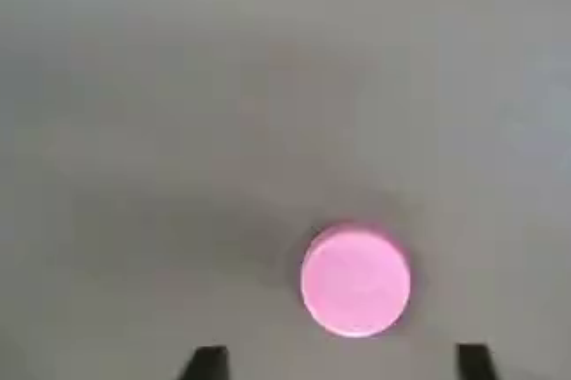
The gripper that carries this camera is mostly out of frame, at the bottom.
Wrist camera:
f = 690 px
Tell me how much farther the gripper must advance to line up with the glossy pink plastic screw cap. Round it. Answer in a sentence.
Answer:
That'd be 3in.
